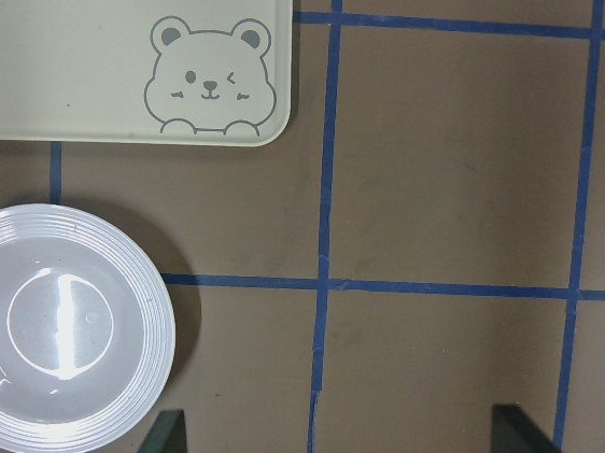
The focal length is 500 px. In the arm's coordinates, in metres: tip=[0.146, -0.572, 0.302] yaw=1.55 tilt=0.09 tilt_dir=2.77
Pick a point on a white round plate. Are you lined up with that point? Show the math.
White round plate: pixel (54, 327)
Spot straight below the gripper: (302, 290)
Offset right in the picture ≈ -0.228 m
Offset up in the picture ≈ -0.028 m
Picture right, in the arm's axes = (cos(yaw), sin(yaw)) = (cos(1.55), sin(1.55)) = (0.021, 1.000)
Picture up, in the arm's axes = (-sin(yaw), cos(yaw)) = (-1.000, 0.021)
Move = offset right · picture right + offset up · picture up = -0.228 · (0.021, 1.000) + (-0.028) · (-1.000, 0.021) = (0.023, -0.229) m
New position = tip + move = (0.146, -0.572) + (0.023, -0.229) = (0.169, -0.801) m
Length of the move = √(0.023² + (-0.229)²) = 0.230 m
Lined up (within 0.02 m)? 0.230 ≥ 0.02, so no
